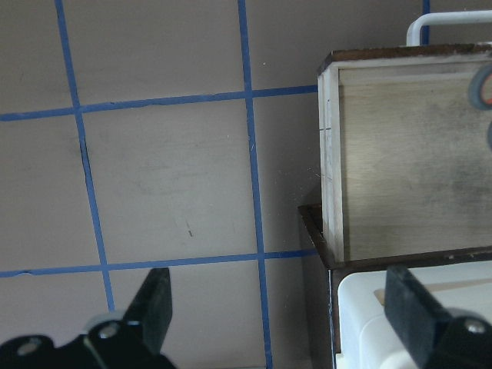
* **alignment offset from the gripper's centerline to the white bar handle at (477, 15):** Right: 195 millimetres; up: 156 millimetres
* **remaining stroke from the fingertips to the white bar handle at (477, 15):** 216 millimetres
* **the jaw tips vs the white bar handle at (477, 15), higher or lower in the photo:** Lower
